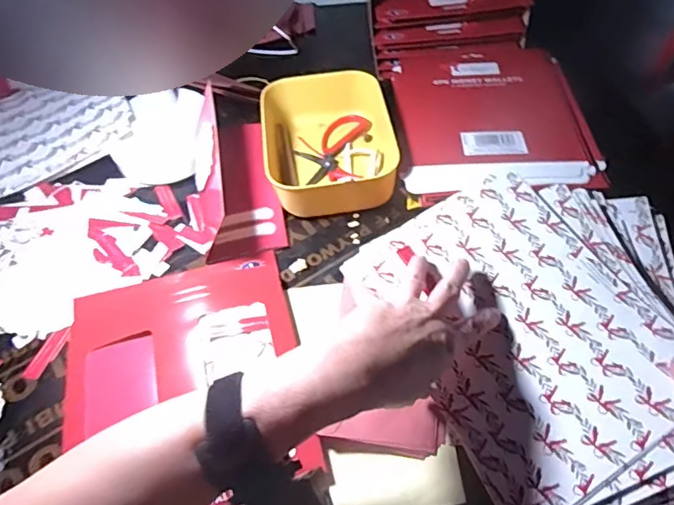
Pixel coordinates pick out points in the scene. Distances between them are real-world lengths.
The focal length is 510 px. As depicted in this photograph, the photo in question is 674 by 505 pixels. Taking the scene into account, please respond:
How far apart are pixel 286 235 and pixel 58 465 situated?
299 millimetres

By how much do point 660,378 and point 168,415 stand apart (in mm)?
342

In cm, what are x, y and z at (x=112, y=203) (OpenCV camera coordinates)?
(-24.2, -5.3, 59.8)

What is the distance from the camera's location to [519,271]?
0.44 m

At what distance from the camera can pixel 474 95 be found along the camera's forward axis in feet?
2.03

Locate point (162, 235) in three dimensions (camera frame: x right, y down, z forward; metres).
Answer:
(-0.180, -0.018, 0.567)

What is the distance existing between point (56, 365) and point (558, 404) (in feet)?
1.39

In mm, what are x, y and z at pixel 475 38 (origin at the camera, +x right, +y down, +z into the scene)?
(190, -291, 688)

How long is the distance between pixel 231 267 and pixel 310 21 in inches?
19.27

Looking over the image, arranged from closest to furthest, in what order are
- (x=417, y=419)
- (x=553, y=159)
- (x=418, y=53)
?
(x=417, y=419) < (x=553, y=159) < (x=418, y=53)

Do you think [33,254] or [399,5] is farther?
[399,5]

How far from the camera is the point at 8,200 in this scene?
2.006ft

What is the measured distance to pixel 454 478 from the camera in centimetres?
37.9

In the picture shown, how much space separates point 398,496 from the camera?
0.38 metres

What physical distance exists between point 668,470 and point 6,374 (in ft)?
1.75

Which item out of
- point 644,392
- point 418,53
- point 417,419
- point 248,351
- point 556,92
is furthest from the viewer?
point 418,53

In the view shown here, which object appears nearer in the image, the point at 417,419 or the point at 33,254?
the point at 417,419

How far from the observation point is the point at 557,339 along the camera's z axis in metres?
0.40

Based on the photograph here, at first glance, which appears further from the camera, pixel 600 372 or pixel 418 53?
pixel 418 53

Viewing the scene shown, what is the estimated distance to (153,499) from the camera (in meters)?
0.29

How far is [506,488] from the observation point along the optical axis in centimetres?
34.7

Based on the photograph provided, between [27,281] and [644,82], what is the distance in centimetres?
105.2

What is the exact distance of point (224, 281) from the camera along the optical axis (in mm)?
507
